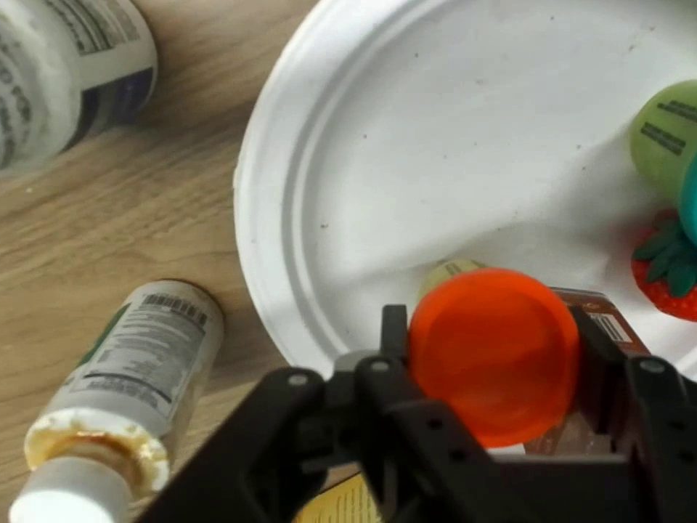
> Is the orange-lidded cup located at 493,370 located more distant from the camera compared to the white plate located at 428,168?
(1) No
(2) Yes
1
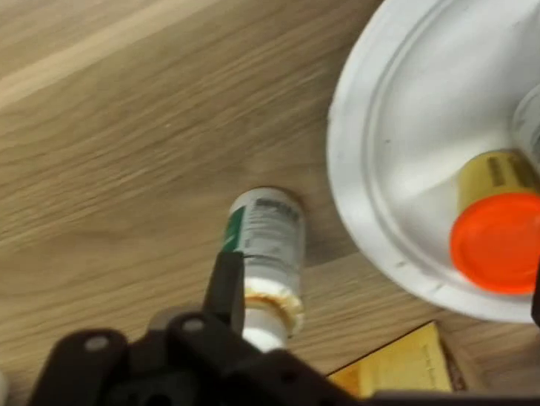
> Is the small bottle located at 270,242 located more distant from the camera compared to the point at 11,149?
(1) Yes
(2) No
2
